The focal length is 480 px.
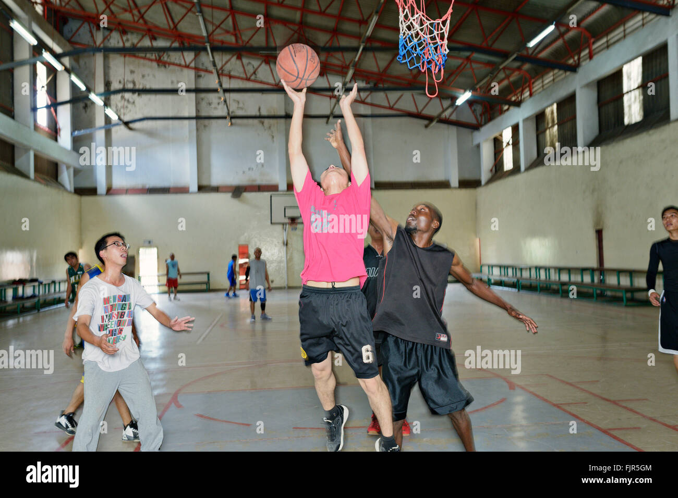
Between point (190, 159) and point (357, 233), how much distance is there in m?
21.1

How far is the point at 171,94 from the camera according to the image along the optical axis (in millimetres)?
22750

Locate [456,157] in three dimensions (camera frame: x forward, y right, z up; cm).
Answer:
(2388, 577, 451)

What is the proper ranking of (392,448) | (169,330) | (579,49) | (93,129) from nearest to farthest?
(392,448) → (169,330) → (579,49) → (93,129)

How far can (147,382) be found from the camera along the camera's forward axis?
10.5ft

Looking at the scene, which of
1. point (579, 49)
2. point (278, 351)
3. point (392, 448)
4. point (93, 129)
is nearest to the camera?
point (392, 448)

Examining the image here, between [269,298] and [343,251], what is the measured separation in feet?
49.5

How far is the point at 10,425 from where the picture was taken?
4.24m

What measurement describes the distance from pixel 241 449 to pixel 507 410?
2.41 meters

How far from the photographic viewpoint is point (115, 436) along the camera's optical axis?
13.0 feet

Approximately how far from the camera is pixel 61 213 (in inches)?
781

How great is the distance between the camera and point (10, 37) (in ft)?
55.5

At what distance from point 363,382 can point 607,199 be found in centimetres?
1385

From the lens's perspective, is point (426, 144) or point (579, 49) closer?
point (579, 49)

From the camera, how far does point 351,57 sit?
780 inches

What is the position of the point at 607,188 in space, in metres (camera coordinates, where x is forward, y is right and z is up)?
(14.35, 7.96, 1.78)

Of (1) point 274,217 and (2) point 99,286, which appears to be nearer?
(2) point 99,286

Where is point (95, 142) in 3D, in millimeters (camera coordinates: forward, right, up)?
(22328, -11236, 4915)

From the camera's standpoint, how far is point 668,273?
198 inches

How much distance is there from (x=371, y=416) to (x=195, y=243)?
19.5 m

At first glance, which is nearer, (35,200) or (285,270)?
(35,200)

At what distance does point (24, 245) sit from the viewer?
1631 cm
